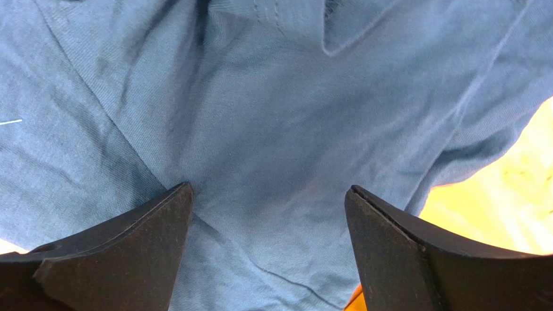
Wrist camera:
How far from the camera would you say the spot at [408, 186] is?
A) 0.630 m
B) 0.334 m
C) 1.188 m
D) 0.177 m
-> D) 0.177 m
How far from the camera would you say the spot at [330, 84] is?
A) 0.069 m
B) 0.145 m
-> B) 0.145 m
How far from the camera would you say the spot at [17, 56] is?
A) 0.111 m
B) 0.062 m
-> A) 0.111 m
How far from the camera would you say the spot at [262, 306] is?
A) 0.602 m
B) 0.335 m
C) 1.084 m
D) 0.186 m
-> D) 0.186 m
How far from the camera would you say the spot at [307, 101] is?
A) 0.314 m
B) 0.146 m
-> B) 0.146 m
